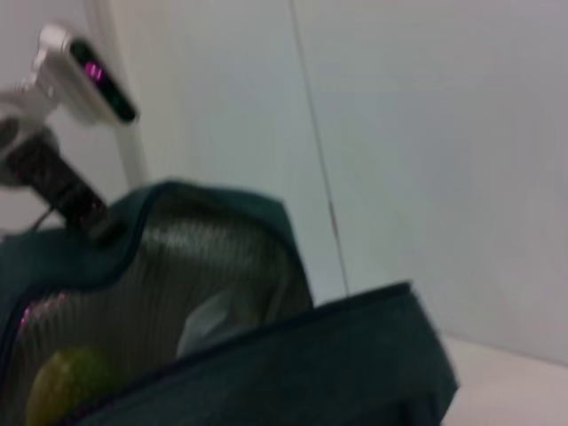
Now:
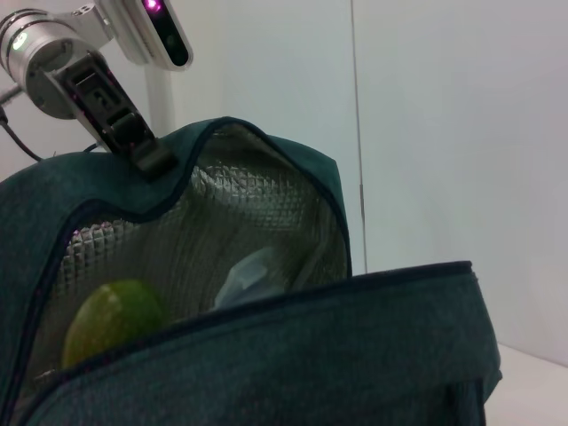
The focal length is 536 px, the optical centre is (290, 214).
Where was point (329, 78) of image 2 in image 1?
[285, 105]
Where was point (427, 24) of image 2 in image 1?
[367, 47]
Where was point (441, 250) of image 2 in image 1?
[412, 260]
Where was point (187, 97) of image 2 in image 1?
[153, 134]
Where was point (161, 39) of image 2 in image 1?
[108, 100]
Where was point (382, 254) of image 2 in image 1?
[357, 269]
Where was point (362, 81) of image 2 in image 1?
[315, 105]
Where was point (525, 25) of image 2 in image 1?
[457, 40]
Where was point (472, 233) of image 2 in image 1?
[438, 241]
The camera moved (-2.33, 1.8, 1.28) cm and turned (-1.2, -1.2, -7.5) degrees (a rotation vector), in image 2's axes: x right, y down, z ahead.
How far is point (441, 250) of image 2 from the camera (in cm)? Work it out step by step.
In image 1: (412, 260)
Lens distortion: small
With the camera's turn undone = (412, 260) rotated by (1.2, 1.2, 7.5) degrees = (417, 265)
Shift in x = 417 - 441 = -24 px
Pixels from centre = 417 - 290 = 127 px
Depth = (focal length * move right - pixels from centre * move ahead) / shift = (536 * (-2.33) - 127 * 1.28) / (-24) = (-1248.88 - 162.56) / (-24) = -1411.44 / (-24) = 58.8 cm
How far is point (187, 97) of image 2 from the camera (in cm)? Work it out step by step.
In image 1: (153, 134)
Lens distortion: small
With the camera's turn undone = (153, 134) rotated by (1.2, 1.2, 7.5) degrees = (177, 106)
Shift in x = 177 - 187 = -10 px
Pixels from centre = 177 - 290 = -113 px
Depth = (focal length * move right - pixels from centre * move ahead) / shift = (536 * (-2.33) - (-113) * 1.28) / (-10) = (-1248.88 - (-144.64)) / (-10) = -1104.24 / (-10) = 110.4 cm
